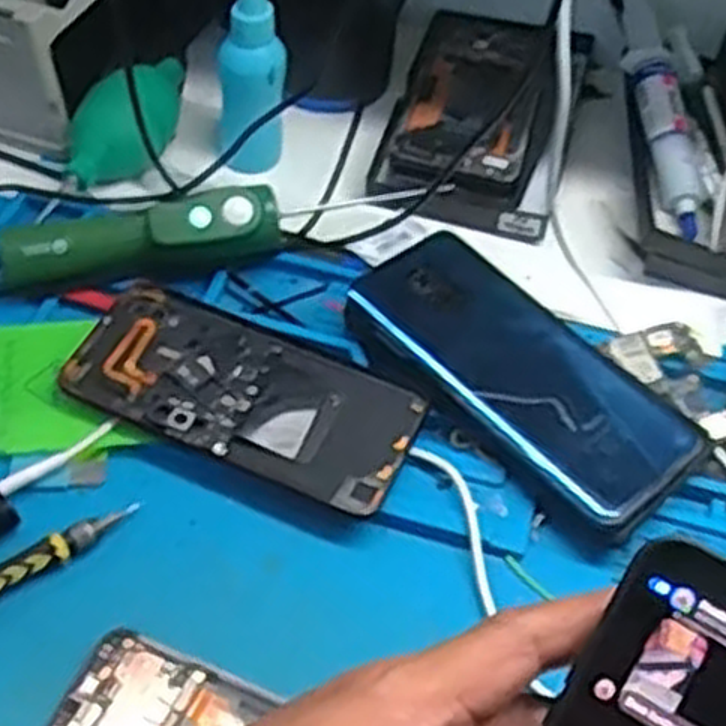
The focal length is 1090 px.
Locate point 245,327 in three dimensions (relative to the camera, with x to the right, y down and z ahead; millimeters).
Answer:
(-56, -17, 519)

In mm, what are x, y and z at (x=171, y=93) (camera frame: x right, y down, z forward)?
(-108, -151, 606)

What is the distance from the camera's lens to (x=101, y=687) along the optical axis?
41.3 centimetres

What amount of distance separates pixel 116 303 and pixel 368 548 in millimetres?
169

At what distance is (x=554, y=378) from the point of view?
49.9 cm

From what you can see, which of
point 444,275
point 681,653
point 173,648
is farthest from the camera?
point 444,275

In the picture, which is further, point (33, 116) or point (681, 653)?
point (33, 116)

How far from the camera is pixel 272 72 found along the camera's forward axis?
56.7 centimetres

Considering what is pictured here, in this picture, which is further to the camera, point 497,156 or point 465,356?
point 497,156

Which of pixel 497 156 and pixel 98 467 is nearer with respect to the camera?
pixel 98 467

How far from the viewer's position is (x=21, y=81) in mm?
575

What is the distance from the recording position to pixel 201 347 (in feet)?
1.66

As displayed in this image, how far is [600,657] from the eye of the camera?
0.31 metres

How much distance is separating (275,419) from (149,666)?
0.397ft

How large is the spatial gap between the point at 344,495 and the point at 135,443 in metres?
0.10

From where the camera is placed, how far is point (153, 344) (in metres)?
0.51

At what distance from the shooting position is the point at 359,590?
1.477 ft

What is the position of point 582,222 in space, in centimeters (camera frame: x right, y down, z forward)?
(12.1, -7.7, 60.5)

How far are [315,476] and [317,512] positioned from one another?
1.6 centimetres

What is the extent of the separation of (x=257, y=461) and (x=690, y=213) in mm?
264

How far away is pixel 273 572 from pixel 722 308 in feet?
0.94

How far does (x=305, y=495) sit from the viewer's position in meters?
0.47

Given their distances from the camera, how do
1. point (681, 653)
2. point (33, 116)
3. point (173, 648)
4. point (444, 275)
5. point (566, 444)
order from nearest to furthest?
point (681, 653)
point (173, 648)
point (566, 444)
point (444, 275)
point (33, 116)
